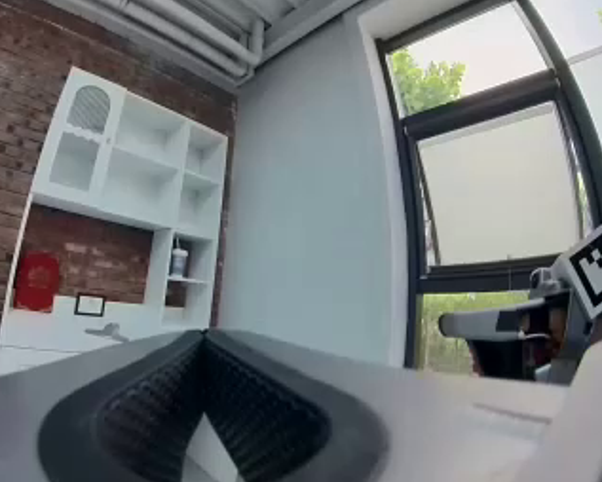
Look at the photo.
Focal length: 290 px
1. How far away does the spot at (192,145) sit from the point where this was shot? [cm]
168.2 cm
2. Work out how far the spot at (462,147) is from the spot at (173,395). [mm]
1874 mm
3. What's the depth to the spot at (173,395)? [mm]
85 mm
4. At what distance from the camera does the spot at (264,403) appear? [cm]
8.0 cm
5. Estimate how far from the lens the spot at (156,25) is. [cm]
130.4 cm
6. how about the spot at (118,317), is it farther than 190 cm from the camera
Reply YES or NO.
NO
